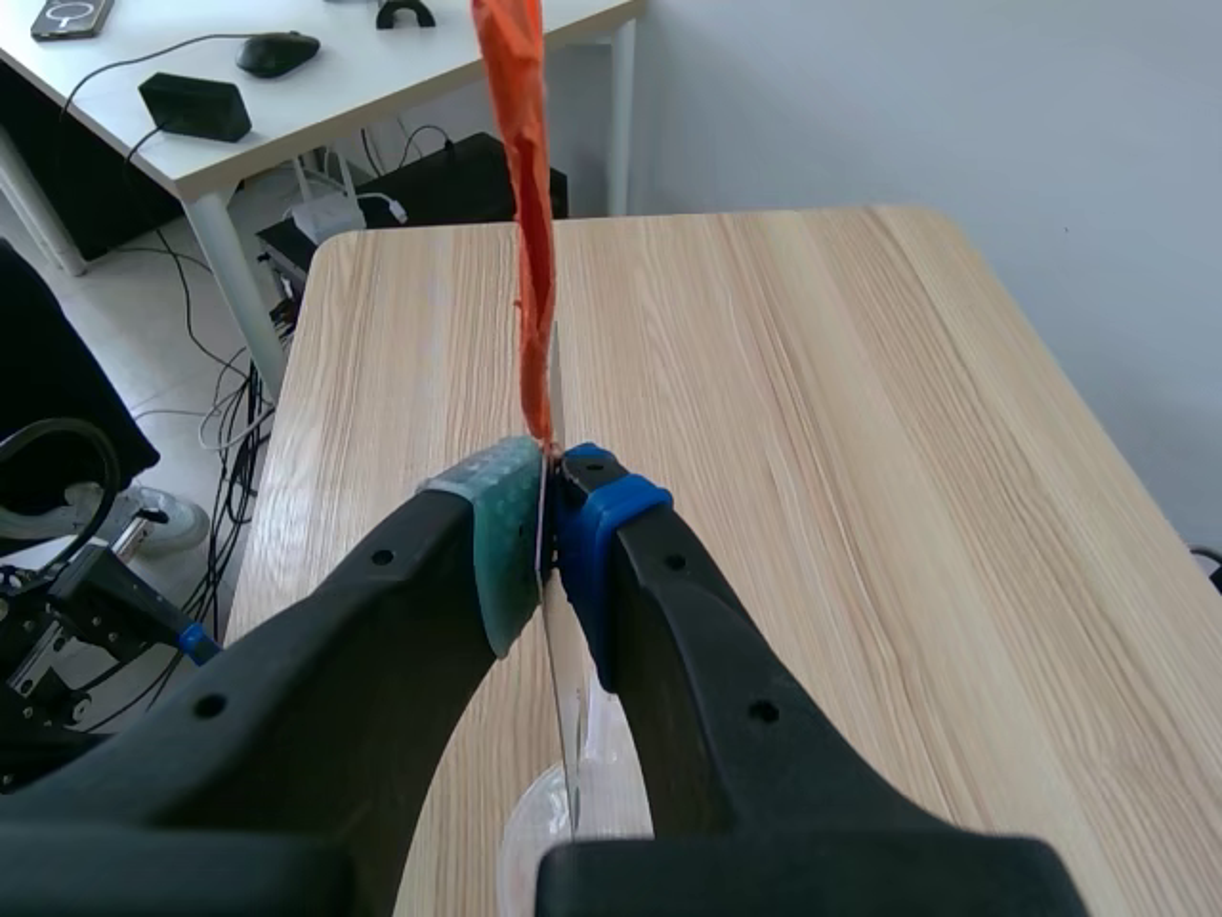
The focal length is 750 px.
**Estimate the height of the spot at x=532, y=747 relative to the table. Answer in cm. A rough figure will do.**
0 cm

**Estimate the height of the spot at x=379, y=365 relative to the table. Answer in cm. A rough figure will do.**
0 cm

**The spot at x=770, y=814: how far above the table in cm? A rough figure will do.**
34 cm

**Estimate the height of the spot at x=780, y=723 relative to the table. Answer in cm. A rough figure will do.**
34 cm

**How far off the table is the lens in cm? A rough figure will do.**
40 cm

